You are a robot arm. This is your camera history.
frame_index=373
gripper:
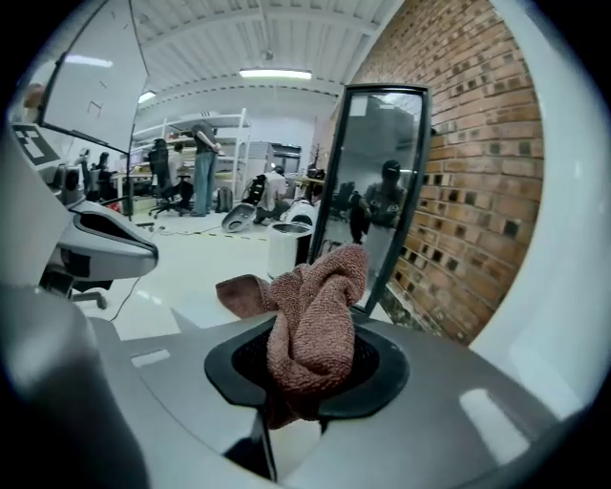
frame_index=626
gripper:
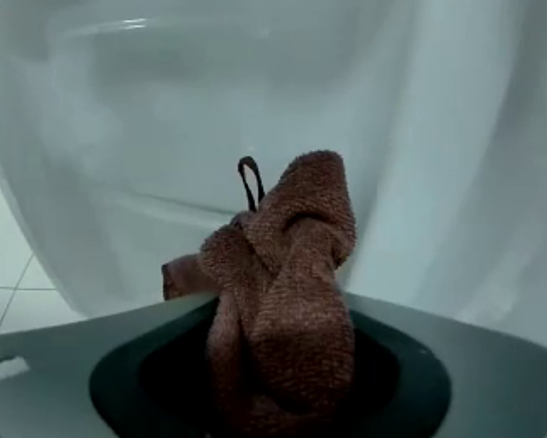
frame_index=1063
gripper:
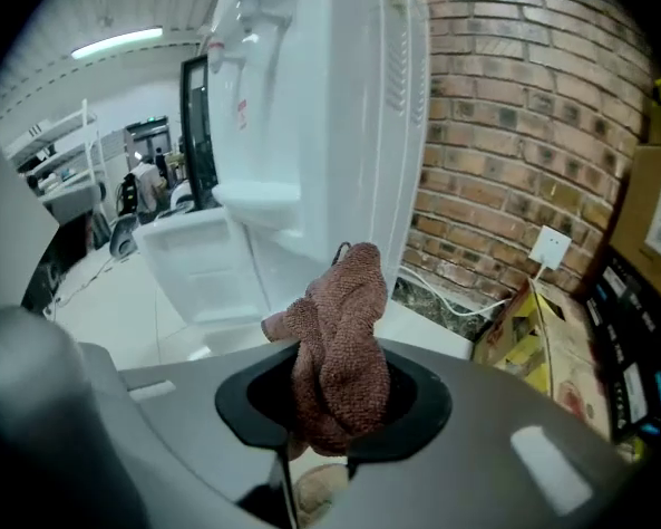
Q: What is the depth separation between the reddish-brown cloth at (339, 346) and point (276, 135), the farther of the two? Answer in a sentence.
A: My estimate is 3.0 inches.
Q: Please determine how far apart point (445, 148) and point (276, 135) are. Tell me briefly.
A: Estimated: 15.8 inches.
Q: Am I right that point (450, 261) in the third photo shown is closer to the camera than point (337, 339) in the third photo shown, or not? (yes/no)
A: no
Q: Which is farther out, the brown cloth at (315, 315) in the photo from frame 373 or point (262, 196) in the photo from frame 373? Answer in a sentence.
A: Point (262, 196) in the photo from frame 373 is deeper.
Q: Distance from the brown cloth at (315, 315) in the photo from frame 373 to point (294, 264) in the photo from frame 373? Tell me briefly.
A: Looks like 29.8 inches.
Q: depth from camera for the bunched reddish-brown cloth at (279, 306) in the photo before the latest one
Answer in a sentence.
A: The depth is 3.2 inches.
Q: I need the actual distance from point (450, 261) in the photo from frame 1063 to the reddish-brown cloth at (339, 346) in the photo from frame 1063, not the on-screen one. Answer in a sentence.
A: That's roughly 19.5 inches.
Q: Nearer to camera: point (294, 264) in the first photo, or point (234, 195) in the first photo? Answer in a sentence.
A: Pretty sure it's point (294, 264) in the first photo.
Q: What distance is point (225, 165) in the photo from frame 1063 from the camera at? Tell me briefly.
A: Approximately 9.8 inches.
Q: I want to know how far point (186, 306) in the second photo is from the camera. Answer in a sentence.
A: It's 3.5 inches away.
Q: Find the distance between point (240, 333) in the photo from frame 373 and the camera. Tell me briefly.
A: Looks like 2.5 inches.
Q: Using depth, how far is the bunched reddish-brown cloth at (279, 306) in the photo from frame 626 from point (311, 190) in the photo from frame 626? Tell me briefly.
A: Roughly 1.6 inches.
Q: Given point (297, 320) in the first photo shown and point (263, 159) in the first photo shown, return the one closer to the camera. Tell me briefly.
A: Point (297, 320) in the first photo shown, I think.
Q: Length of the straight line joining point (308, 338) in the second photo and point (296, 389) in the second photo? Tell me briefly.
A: Straight line: 0.7 inches.
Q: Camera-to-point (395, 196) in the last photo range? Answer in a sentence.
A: Point (395, 196) in the last photo sits about 8.8 inches away.
